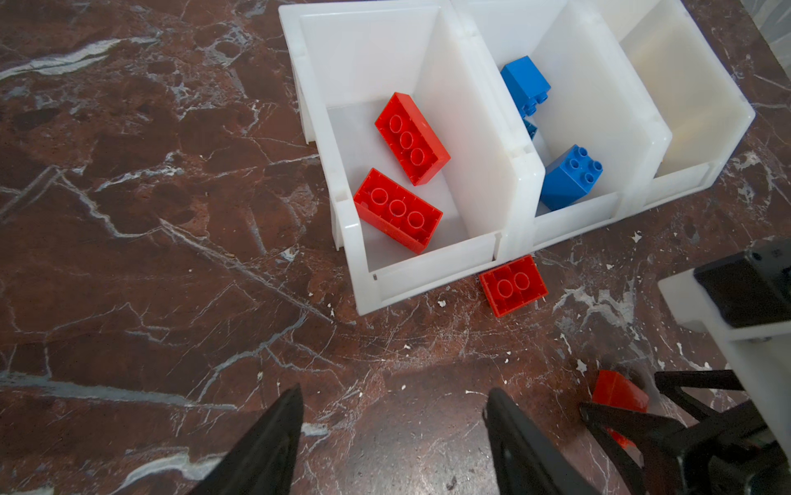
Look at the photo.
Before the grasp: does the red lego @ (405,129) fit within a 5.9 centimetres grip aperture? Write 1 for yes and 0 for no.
1
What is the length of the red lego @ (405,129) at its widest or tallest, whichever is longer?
~6.8 centimetres.
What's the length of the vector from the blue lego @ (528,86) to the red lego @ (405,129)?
~12.9 centimetres.
